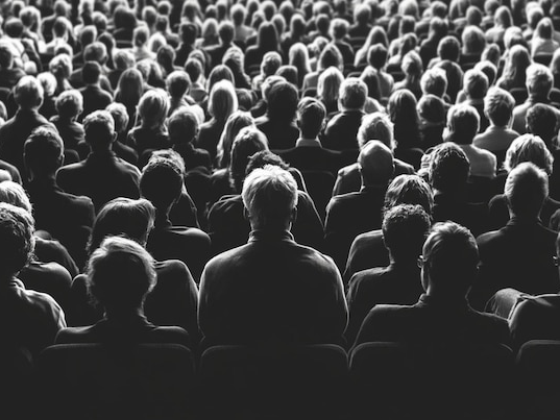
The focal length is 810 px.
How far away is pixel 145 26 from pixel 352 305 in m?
8.91

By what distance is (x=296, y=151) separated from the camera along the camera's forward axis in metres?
6.39

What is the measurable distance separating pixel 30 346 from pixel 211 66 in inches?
371

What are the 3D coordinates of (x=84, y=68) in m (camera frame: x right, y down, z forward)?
(-2.17, -1.58, 8.93)

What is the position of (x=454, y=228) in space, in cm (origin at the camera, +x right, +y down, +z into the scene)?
(74, 8, 341)

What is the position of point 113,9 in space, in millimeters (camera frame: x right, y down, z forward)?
(-3184, -3821, 15344)

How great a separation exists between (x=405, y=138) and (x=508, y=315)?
3218 mm

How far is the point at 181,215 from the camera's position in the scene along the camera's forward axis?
5272mm

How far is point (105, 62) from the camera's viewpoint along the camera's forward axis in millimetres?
11336

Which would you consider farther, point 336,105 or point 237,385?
point 336,105

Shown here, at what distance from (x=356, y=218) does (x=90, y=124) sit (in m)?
2.09

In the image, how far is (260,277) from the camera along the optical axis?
3.57 meters

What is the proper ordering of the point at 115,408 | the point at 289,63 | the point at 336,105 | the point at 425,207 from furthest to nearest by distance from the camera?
the point at 289,63
the point at 336,105
the point at 425,207
the point at 115,408

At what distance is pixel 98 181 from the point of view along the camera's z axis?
5.86m

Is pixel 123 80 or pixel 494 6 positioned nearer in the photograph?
pixel 123 80

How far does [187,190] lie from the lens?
20.2ft

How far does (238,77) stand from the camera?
1070cm

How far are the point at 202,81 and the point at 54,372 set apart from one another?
300 inches

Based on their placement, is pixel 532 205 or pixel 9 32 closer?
pixel 532 205

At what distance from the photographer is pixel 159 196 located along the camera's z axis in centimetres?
457

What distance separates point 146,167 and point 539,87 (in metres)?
4.82

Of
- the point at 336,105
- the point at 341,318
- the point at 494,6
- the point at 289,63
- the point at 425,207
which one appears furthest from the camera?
the point at 494,6

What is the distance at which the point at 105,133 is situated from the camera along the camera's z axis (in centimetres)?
587
